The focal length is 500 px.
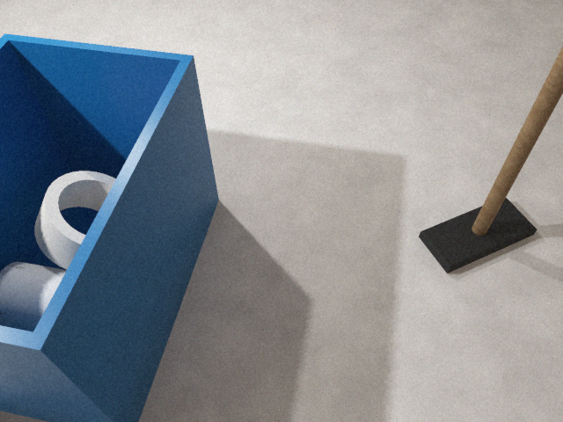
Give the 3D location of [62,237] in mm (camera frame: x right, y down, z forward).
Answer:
(-212, 26, 479)

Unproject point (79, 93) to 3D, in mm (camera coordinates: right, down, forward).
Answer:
(-217, -126, 534)

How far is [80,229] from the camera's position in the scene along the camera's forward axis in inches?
24.37

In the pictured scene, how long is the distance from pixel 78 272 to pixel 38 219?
0.211 metres

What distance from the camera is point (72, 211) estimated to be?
63.7 centimetres

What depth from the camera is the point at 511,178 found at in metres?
0.512

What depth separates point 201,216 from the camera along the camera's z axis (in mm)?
586

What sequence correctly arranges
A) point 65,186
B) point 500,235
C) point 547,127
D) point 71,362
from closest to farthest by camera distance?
point 71,362 → point 65,186 → point 500,235 → point 547,127

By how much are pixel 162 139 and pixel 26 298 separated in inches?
8.42

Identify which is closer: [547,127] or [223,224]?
[223,224]

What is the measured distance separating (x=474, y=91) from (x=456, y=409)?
19.63 inches

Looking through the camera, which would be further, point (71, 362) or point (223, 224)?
point (223, 224)

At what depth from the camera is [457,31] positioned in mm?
881

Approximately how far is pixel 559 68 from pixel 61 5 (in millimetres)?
887

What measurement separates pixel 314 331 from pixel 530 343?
229 mm

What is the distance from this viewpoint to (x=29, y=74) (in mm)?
526

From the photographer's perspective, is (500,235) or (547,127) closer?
(500,235)

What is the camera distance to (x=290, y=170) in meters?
0.681

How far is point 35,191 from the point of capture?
575 millimetres

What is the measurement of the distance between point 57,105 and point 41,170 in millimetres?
80

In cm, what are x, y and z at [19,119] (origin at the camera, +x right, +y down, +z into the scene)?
(-27.9, -9.8, 52.9)

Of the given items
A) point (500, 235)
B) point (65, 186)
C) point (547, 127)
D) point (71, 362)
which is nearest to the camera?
point (71, 362)

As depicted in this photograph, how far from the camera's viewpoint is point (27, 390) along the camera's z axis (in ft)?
1.285
